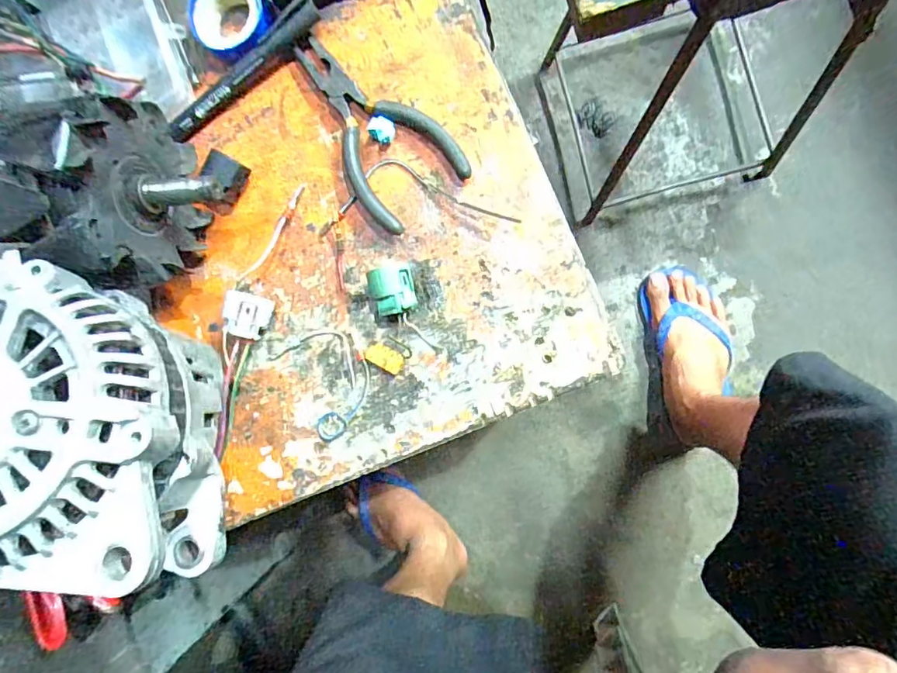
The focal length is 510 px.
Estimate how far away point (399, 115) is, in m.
0.312
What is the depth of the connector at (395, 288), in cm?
31.1
